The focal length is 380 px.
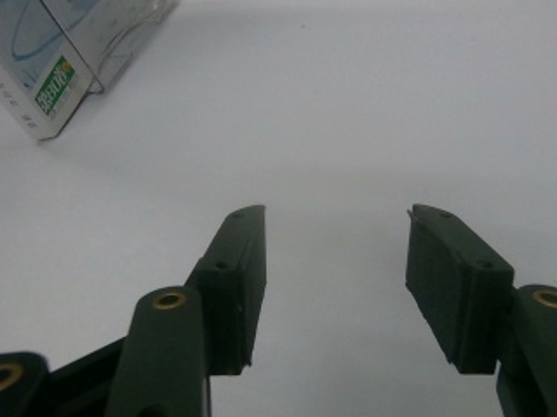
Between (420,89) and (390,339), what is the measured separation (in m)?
0.15

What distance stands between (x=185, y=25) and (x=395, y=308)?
0.29 m

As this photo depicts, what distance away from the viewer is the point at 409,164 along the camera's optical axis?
18.7 centimetres

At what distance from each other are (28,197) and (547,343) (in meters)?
0.27

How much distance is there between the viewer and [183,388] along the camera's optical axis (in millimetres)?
51

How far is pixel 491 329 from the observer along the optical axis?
0.231ft

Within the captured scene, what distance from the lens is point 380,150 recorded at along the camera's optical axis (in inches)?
7.72

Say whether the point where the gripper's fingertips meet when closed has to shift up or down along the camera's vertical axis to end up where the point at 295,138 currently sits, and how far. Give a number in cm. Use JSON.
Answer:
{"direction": "up", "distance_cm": 4.7}

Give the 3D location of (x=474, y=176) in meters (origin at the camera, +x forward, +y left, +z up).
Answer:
(0.174, -0.093, 0.015)

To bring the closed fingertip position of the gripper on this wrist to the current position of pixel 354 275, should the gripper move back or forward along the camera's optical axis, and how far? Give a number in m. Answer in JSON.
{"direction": "forward", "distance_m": 0.047}

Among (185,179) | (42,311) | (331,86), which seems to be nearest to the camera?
(42,311)

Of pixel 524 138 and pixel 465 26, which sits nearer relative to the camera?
pixel 524 138

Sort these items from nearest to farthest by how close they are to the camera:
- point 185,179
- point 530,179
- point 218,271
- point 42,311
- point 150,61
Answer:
point 218,271, point 530,179, point 42,311, point 185,179, point 150,61

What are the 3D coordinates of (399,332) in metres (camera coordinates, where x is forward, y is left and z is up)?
(0.141, -0.046, -0.047)

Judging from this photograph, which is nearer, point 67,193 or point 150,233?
point 150,233

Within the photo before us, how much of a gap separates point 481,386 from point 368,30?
23.4 cm

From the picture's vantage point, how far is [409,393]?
128 mm

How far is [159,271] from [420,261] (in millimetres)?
130

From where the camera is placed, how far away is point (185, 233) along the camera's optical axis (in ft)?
0.64

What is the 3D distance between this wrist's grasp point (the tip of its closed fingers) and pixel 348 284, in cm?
5.4

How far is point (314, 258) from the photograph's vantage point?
168 mm

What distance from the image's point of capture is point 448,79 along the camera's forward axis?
217 millimetres

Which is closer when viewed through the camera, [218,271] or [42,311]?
[218,271]

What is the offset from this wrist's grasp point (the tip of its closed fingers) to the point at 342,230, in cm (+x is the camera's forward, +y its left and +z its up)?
(6.2, -1.3, -0.3)

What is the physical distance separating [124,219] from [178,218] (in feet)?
0.10

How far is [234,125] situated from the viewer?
0.770 feet

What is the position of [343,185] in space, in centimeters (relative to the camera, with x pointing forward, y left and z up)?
(18.8, -3.3, 1.2)
